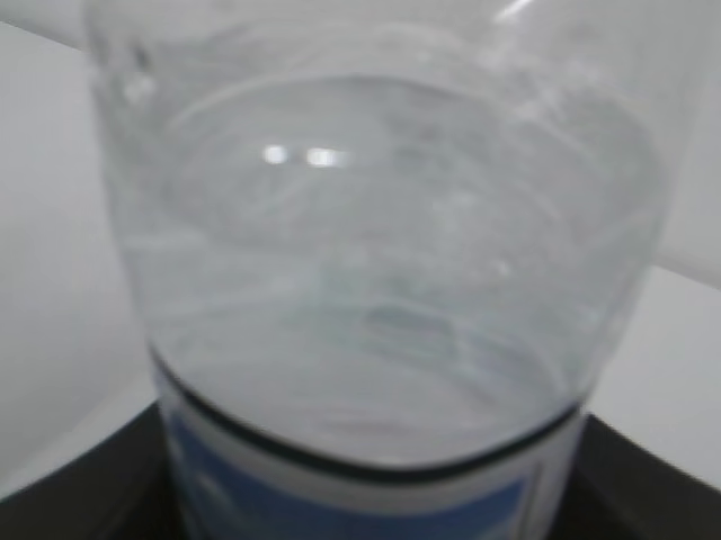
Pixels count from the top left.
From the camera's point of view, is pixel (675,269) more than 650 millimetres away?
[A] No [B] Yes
[A] No
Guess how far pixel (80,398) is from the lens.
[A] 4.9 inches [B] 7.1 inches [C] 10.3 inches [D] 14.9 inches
[C] 10.3 inches
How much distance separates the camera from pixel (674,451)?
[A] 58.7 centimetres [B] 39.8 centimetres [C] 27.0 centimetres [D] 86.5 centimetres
[C] 27.0 centimetres
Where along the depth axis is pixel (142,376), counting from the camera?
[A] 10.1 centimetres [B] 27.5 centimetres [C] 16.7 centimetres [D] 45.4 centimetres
[B] 27.5 centimetres
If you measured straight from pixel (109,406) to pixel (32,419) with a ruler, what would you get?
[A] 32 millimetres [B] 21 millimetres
[A] 32 millimetres
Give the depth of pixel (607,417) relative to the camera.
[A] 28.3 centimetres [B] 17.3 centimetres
[A] 28.3 centimetres
